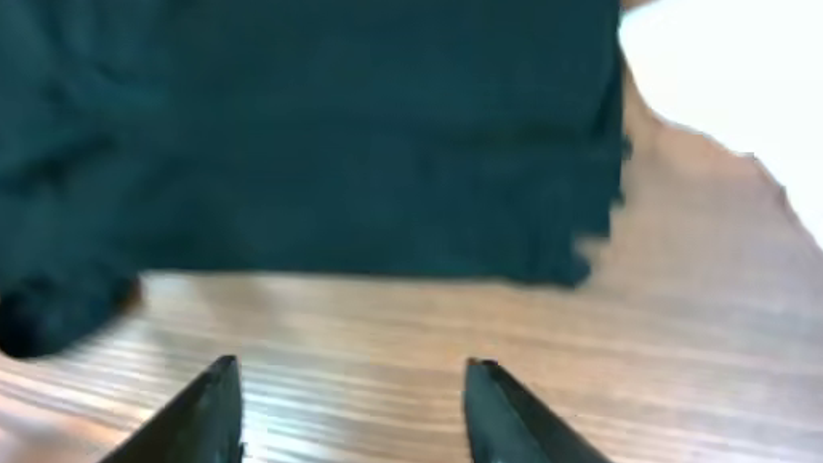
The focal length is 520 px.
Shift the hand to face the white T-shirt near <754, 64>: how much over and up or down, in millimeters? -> right by 247 and up by 8
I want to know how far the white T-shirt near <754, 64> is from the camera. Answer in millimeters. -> 328
